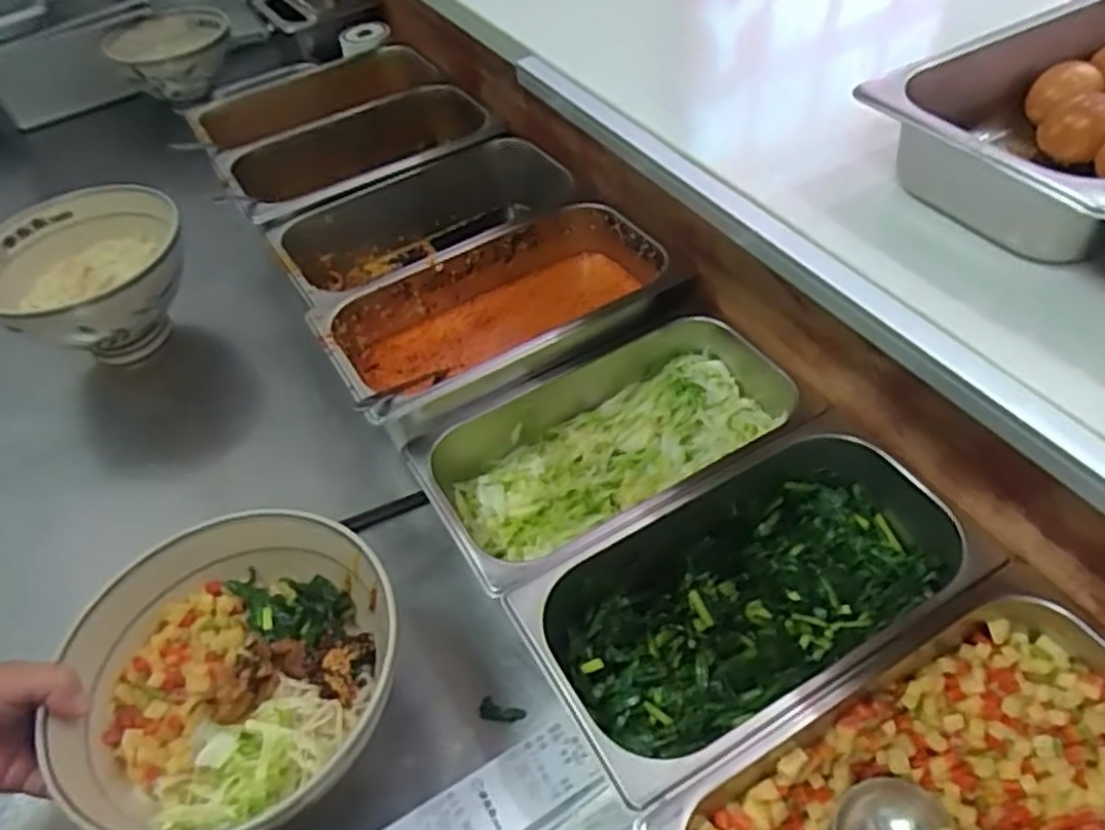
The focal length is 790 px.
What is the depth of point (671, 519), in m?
0.546
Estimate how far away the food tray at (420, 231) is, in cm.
87.6
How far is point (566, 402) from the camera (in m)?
0.646
